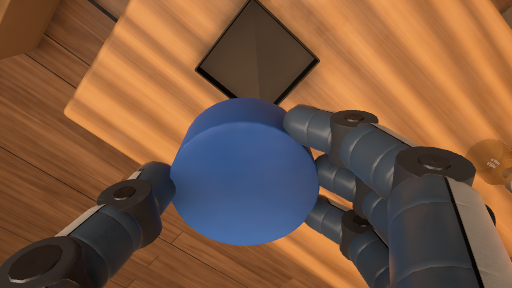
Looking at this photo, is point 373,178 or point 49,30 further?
point 49,30

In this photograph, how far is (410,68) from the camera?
0.491 m

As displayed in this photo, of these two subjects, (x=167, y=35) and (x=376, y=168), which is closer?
(x=376, y=168)

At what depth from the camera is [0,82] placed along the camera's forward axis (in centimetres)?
131.7

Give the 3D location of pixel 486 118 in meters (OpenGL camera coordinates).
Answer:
(0.410, 0.045, -0.532)

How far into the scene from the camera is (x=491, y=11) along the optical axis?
452 mm

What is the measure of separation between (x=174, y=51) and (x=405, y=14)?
36.2 cm

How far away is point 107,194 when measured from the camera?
110 millimetres

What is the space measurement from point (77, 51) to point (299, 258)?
47.72 inches

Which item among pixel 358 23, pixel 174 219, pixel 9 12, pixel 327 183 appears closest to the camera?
pixel 327 183

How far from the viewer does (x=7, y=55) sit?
109.9cm

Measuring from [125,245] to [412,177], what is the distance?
8.8 cm

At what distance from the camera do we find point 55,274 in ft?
0.254

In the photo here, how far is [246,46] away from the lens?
0.472 metres

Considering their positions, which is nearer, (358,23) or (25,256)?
(25,256)

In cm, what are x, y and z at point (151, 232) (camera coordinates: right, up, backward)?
(-3.9, -3.3, -11.2)

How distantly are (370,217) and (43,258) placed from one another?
102 mm

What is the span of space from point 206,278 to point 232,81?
172.1 centimetres

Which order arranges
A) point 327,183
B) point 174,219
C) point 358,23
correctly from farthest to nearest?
point 174,219
point 358,23
point 327,183

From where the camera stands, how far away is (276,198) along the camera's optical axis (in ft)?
0.434

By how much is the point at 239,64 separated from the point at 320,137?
40.1cm

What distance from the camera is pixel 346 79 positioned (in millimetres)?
500

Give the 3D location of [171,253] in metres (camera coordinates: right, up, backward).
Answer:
(-0.508, -0.659, -1.798)
